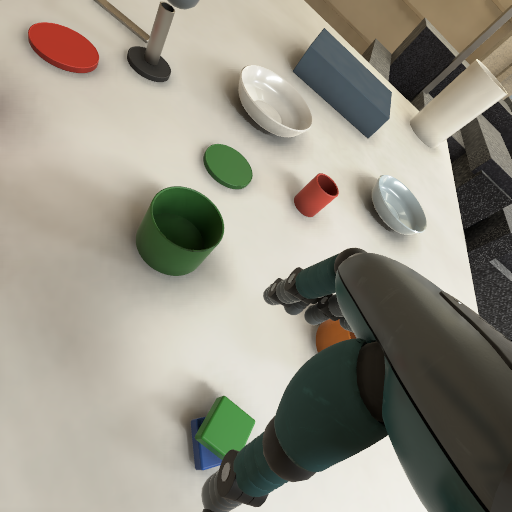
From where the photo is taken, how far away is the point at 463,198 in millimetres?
1364

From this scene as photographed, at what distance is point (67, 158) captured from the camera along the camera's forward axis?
0.992ft

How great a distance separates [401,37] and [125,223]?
2.774m

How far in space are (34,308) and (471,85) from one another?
3.343 ft

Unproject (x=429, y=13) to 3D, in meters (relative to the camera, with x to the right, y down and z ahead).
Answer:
(1.169, -1.635, 2.166)

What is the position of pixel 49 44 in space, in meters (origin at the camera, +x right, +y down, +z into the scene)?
(-0.222, -0.227, 0.345)

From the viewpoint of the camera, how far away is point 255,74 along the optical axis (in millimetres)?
519

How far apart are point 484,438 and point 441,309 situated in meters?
0.037

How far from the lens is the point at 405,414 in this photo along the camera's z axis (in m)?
0.075

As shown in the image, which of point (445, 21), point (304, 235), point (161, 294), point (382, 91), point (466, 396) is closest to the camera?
point (466, 396)

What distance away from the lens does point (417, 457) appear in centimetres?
6.9

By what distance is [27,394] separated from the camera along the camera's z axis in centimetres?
20.8

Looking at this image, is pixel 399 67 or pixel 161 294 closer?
pixel 161 294

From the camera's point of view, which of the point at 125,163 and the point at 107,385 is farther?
the point at 125,163

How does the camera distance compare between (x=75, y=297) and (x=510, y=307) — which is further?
(x=510, y=307)

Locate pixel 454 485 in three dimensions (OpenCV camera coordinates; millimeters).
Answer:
(38, 44, 61)

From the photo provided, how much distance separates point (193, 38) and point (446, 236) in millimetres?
627

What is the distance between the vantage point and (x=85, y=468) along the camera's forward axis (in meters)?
0.206

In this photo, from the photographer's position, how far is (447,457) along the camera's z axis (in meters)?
0.064

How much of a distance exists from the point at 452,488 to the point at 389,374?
0.026 meters

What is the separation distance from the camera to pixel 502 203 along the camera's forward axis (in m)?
1.327

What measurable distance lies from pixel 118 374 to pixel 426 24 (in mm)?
1911

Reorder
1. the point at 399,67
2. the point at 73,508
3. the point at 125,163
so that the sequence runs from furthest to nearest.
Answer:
the point at 399,67
the point at 125,163
the point at 73,508
